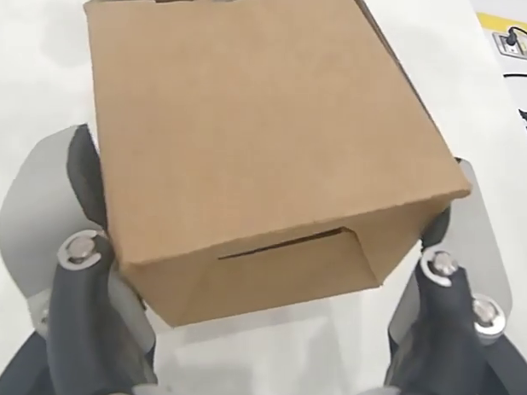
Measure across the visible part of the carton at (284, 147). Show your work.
Physical size: about 8.2 cm
Opposite edges: (102, 170), (437, 128)
Apparent size = sqrt((437 - 102)^2 + (170 - 128)^2) = 338 px
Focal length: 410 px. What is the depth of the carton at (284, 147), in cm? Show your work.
Distance = focal length * physical size / apparent size = 410 * 8.2 / 338 = 9.9 cm
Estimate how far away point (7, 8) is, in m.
0.273
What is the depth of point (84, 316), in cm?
7.3
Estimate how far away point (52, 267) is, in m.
0.085
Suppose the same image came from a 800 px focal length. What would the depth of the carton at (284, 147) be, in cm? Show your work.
Distance = focal length * physical size / apparent size = 800 * 8.2 / 338 = 19.4 cm
